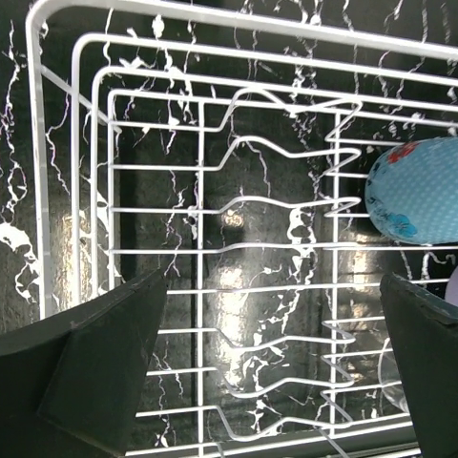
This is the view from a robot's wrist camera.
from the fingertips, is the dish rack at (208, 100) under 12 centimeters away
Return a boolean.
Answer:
false
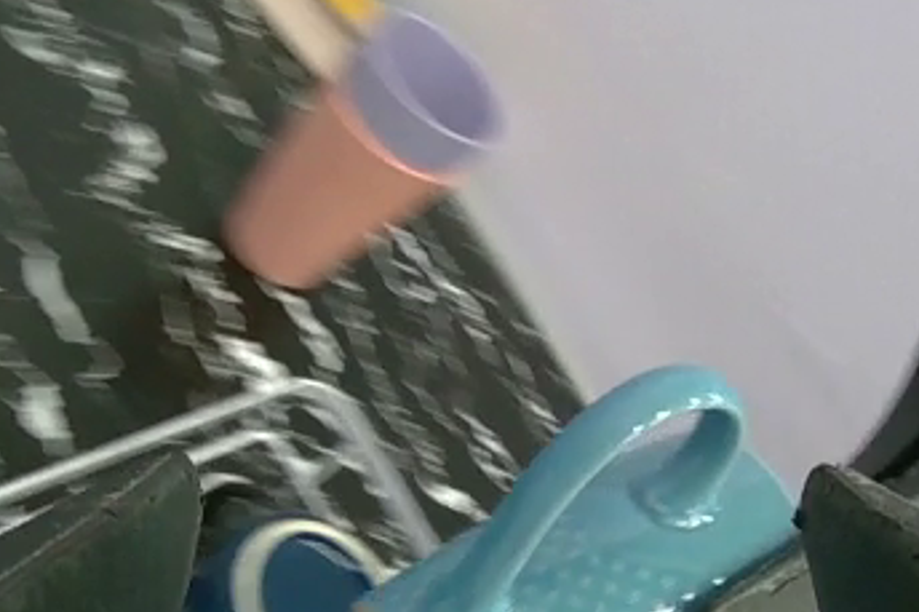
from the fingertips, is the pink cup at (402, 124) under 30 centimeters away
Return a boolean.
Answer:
false
